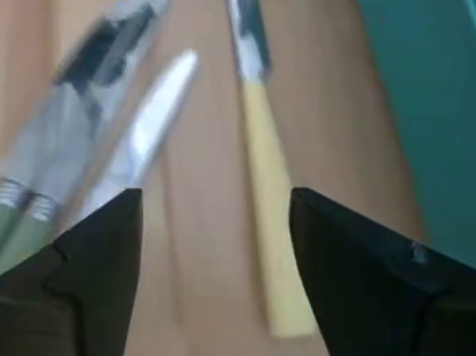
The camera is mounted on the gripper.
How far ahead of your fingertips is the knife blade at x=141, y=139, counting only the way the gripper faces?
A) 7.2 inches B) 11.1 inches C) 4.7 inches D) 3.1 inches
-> D
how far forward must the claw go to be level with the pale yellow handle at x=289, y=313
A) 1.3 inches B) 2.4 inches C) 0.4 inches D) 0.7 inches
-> A
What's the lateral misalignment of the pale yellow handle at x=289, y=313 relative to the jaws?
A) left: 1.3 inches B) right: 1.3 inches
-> B
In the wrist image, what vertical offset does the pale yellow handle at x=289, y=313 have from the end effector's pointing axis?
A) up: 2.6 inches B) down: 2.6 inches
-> B
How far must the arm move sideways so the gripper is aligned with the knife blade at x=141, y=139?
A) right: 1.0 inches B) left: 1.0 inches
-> B
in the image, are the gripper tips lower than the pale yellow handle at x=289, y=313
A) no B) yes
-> A
